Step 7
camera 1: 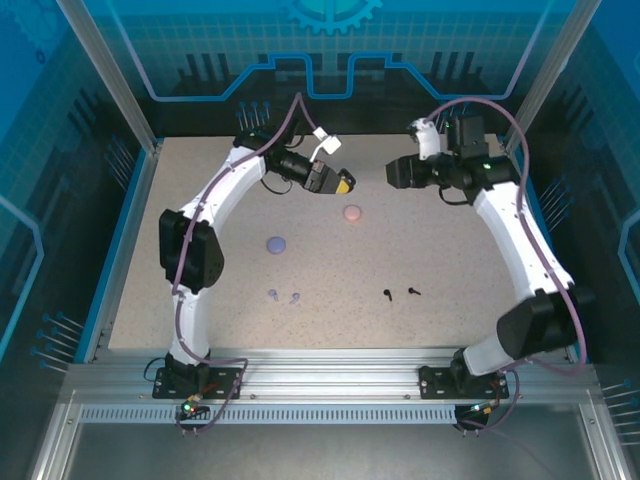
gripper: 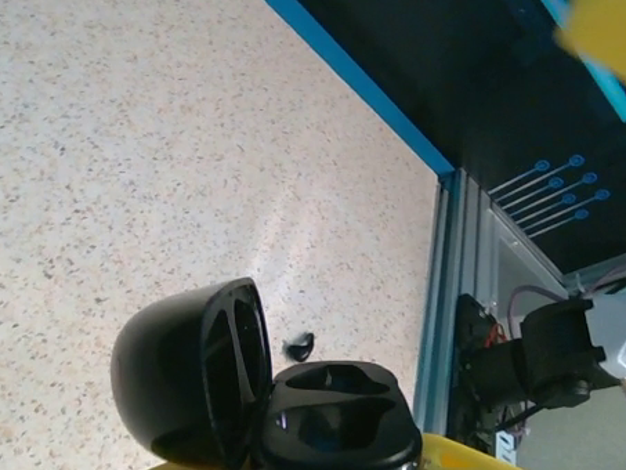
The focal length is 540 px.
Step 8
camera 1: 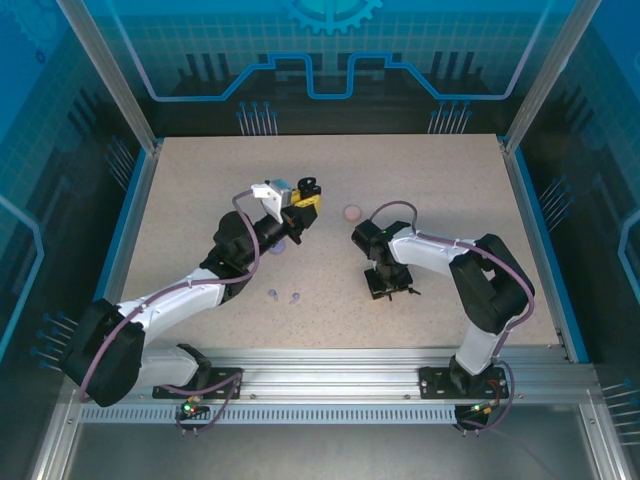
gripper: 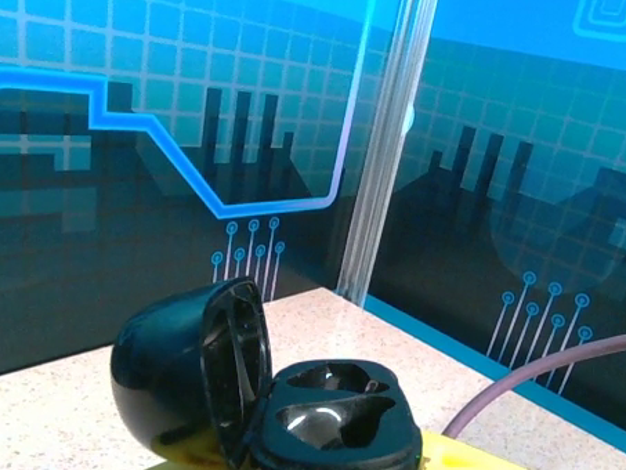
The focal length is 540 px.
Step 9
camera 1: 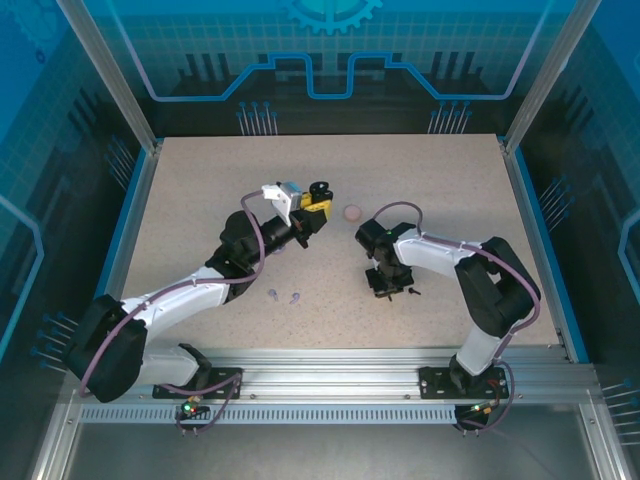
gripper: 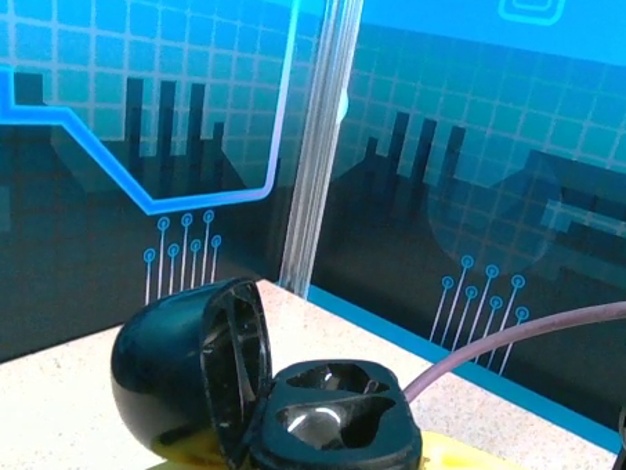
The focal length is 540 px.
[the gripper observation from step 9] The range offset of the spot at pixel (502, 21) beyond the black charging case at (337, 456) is 60.7cm.
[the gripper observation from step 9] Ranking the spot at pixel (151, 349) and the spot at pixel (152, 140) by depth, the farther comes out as the spot at pixel (152, 140).
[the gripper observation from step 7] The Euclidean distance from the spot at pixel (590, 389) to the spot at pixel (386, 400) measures 46.9cm.
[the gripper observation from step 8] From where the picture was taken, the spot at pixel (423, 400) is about 62.4cm away.
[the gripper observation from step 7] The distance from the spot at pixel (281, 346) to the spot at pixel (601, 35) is 33.6cm.
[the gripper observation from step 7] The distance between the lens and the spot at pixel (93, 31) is 40.9cm.
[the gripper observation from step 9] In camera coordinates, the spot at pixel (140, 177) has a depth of 63.0cm.
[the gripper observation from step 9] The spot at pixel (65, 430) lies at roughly 48.3cm from the camera.
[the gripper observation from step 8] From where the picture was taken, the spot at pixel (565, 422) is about 63.0cm away.
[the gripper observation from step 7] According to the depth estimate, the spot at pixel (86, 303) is 32.2cm from the camera.
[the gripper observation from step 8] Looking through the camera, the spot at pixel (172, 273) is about 65.6cm away.
